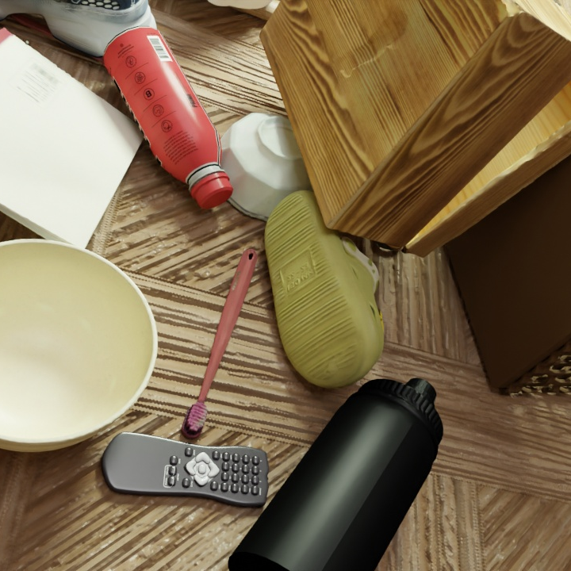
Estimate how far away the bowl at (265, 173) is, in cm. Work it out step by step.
Edge pixels: (264, 113), (264, 221)
Actual span across the line of sight ≈ 10.5 cm
Apparent span = 221 − 113 = 108 px
Focal length ≈ 730 px
Distance = focal length × actual span ÷ apparent span = 730 × 10.5 ÷ 108 = 71.0 cm
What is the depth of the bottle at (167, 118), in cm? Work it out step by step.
Edge pixels: (122, 33), (220, 204)
Actual span across the line of sight ≈ 18.4 cm
Apparent span = √((220 − 122)² + (204 − 33)²) = 197 px
Distance = focal length × actual span ÷ apparent span = 730 × 18.4 ÷ 197 = 68.2 cm
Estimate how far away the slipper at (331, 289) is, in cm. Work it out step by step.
Edge pixels: (307, 190), (339, 388)
Actual span across the line of sight ≈ 17.7 cm
Apparent span = √((339 − 307)² + (388 − 190)²) = 201 px
Distance = focal length × actual span ÷ apparent span = 730 × 17.7 ÷ 201 = 64.3 cm
